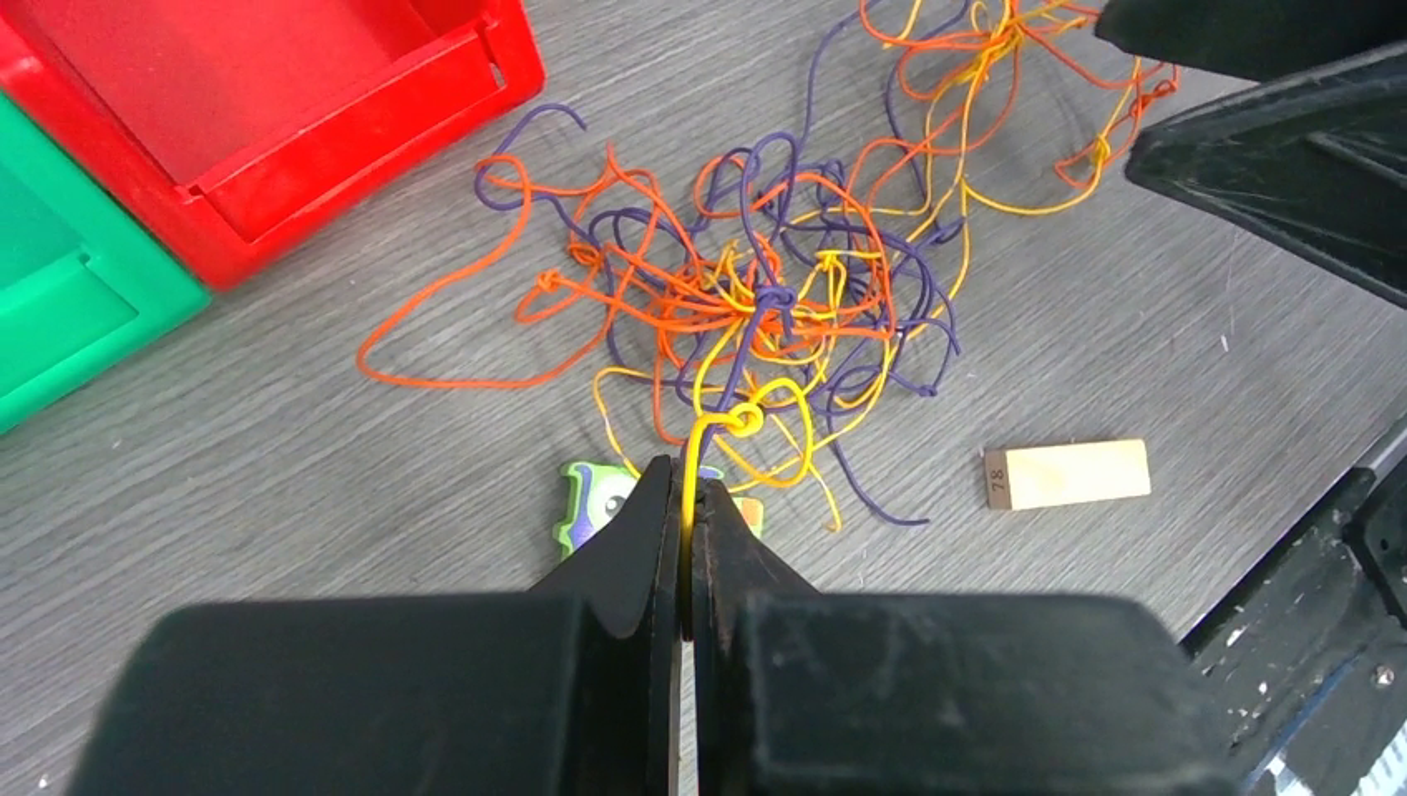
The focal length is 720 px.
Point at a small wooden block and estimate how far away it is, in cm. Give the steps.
Location: (1092, 471)
Edge pixels: (1065, 444), (1070, 502)
Size in pixels = √((1070 − 1065)² + (502 − 444)²) = 58 px
Real size ≈ 2.4 cm
Depth = focal length × real size / size in pixels = 720 × 2.4 / 58 = 29.8 cm
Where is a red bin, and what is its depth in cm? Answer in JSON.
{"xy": [241, 111], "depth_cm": 23.0}
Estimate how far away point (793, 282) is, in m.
0.285
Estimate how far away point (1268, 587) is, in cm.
34.4
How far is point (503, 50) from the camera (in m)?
0.219
